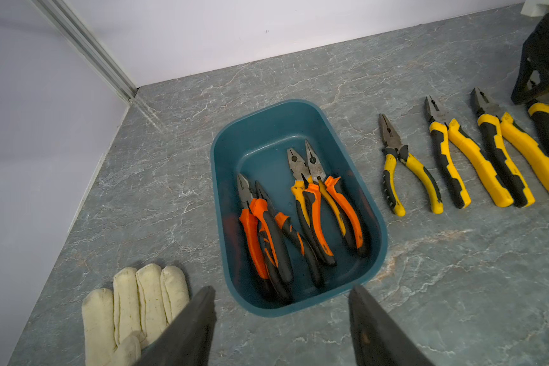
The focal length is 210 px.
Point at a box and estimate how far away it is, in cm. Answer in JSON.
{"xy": [259, 134], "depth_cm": 34.4}
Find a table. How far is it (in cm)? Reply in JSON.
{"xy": [431, 285], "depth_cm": 22.7}
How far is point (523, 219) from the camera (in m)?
0.24
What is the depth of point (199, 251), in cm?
30.1
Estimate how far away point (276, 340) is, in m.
0.23
